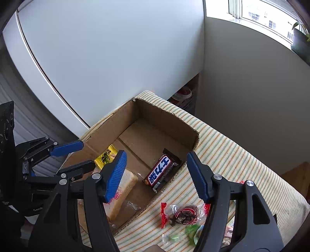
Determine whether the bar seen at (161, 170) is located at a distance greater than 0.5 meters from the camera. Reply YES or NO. NO
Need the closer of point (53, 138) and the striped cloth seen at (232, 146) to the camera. The striped cloth seen at (232, 146)
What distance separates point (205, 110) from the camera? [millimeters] 813 millimeters
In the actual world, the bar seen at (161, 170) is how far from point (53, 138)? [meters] 0.418 meters
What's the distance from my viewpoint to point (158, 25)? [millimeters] 262 millimeters
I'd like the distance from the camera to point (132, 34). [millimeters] 233 millimeters
